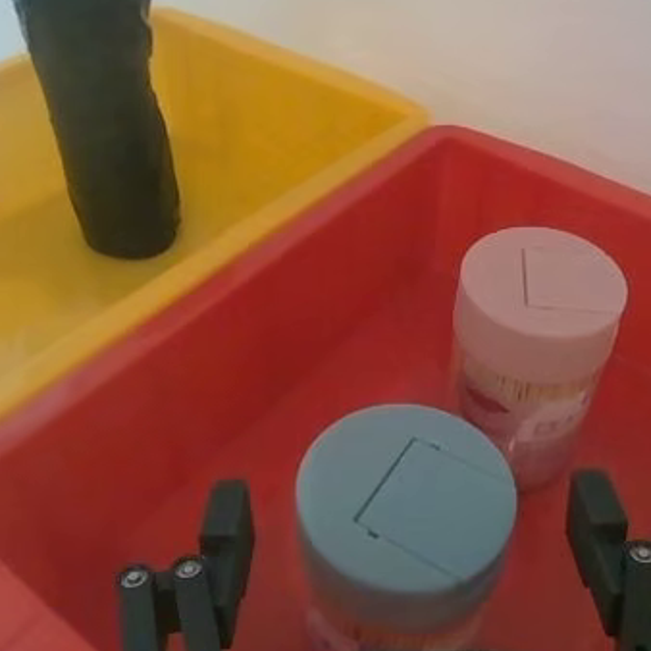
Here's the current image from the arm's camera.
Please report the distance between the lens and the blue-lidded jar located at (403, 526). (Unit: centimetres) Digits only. 15.8
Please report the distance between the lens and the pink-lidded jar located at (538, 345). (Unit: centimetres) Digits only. 20.9
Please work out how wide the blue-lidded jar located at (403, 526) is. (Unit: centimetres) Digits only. 4.6
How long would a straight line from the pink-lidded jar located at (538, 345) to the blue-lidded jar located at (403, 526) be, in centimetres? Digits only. 7.3
